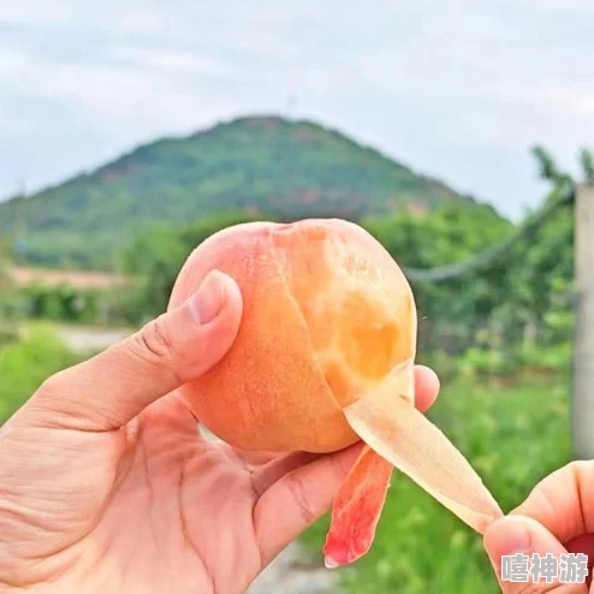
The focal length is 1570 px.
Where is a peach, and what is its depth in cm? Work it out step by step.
Pixel: (326, 368)
Edge pixels: (239, 226), (477, 529)
Span in pixels = √((477 − 239)² + (529 − 226)²) = 385 px
Real span ≈ 12.5 cm
Depth = focal length × real span / span in pixels = 1570 × 12.5 / 385 = 51.0 cm
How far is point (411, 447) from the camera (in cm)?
50.4
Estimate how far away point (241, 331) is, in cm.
51.2
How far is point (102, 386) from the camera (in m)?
0.525
